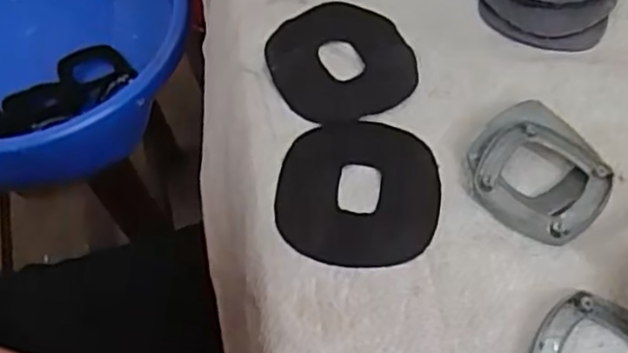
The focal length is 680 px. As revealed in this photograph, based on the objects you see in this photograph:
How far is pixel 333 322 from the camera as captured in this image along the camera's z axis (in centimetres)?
29.6

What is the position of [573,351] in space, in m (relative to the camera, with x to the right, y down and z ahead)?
(0.111, 0.075, 0.278)

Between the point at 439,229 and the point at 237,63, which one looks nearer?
the point at 439,229

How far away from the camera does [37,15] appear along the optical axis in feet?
2.596

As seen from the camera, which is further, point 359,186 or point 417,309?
point 359,186

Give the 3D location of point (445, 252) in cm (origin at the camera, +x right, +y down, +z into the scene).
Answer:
(6.2, 3.5, 31.2)

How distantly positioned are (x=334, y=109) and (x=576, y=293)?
0.152 metres

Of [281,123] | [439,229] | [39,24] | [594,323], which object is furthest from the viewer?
[39,24]

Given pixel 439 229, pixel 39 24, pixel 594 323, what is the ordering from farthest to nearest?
pixel 39 24
pixel 439 229
pixel 594 323

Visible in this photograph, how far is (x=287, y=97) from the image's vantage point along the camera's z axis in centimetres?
36.4

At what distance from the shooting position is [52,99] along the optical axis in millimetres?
688

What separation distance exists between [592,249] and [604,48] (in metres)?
0.137

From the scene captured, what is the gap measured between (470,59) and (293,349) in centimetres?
19.4

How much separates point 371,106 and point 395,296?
10.8 centimetres

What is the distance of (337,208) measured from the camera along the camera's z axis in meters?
0.325

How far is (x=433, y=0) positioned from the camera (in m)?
0.412

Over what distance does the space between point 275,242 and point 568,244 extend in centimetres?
13.7

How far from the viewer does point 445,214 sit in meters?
0.324

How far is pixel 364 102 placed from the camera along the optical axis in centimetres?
36.2

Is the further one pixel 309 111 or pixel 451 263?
pixel 309 111

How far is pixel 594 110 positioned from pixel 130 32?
0.543 metres

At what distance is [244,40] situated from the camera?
0.389 meters

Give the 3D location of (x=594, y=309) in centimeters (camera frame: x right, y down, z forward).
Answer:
(12.4, 5.9, 28.7)
